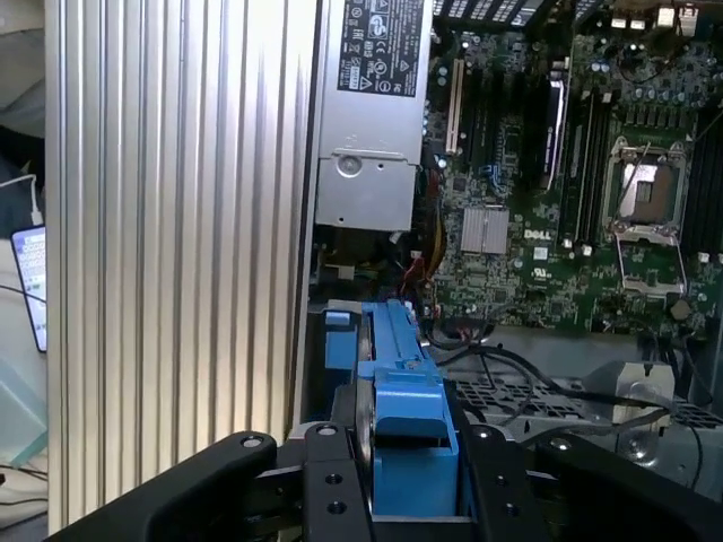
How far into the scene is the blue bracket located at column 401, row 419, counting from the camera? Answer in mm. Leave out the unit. 114
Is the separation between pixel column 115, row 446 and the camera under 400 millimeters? Nope
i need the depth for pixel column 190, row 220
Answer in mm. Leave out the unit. 464
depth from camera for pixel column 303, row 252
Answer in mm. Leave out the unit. 294
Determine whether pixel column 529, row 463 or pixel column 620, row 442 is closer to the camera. pixel column 529, row 463
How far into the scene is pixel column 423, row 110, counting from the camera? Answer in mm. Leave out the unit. 288
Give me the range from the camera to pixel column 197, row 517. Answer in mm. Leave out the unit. 92
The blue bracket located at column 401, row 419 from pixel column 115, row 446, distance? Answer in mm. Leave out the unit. 493
